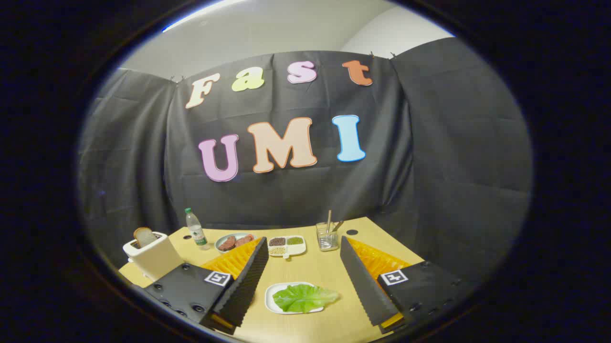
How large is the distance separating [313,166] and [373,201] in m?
0.43

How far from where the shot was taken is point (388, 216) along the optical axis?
0.87 m

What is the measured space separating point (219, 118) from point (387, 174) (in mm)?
1134

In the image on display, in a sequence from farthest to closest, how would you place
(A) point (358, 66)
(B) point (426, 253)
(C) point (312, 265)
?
1. (A) point (358, 66)
2. (B) point (426, 253)
3. (C) point (312, 265)

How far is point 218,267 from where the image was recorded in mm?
79

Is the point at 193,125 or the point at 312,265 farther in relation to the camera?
the point at 193,125

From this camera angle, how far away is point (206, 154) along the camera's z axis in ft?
2.80

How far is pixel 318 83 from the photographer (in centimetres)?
82.1

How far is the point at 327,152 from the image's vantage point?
87.9 centimetres

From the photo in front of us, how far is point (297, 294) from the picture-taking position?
0.31 metres

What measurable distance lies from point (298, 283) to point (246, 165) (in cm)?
75.4

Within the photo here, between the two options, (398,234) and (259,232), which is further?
(398,234)

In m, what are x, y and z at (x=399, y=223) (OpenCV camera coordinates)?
(0.595, 0.348, 0.867)

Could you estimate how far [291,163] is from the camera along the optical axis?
87.6 centimetres

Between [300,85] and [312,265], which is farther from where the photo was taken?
[300,85]

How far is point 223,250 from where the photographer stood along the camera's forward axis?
53.5 centimetres

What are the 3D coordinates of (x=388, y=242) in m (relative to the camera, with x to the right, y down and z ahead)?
(0.324, 0.303, 0.530)

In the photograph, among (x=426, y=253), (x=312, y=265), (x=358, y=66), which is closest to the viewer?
(x=312, y=265)

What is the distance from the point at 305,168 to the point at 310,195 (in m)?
0.18

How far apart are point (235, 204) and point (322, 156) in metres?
0.63

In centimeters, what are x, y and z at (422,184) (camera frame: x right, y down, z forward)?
(71.8, 5.0, 80.4)

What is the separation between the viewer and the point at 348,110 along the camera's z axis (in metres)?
0.85

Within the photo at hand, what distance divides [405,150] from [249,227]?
3.763 feet
